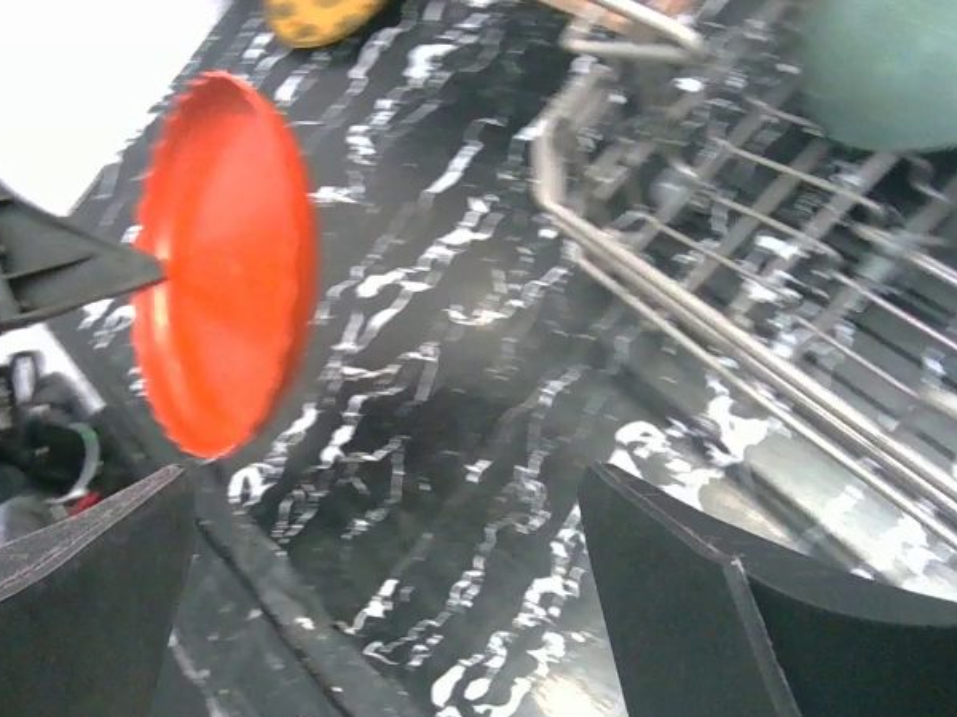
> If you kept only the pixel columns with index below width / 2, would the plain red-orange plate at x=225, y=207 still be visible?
Yes.
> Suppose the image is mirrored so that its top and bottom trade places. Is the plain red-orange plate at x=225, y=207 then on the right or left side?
Left.
